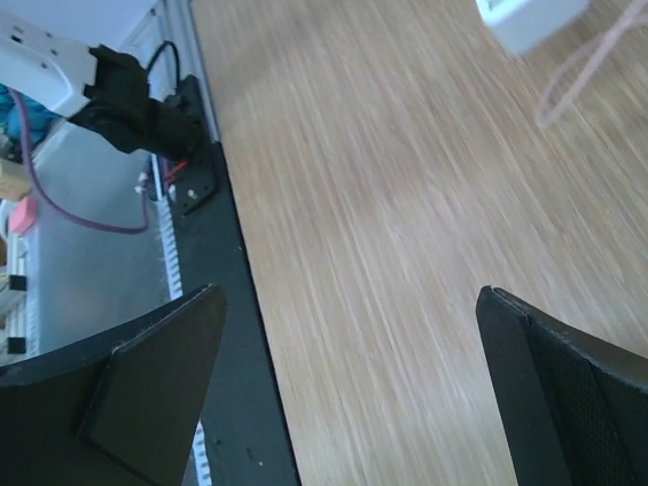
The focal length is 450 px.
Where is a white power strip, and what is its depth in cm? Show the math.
Pixel: (525, 5)
Endpoints: (479, 12), (583, 12)
Apparent size = 583 − 479 = 104 px
Physical size ≈ 5.4 cm
Distance from the camera = focal length × physical size ÷ apparent size = 450 × 5.4 ÷ 104 = 23.4 cm
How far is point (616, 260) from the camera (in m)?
0.289
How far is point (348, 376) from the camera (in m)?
0.385
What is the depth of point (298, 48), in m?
0.509
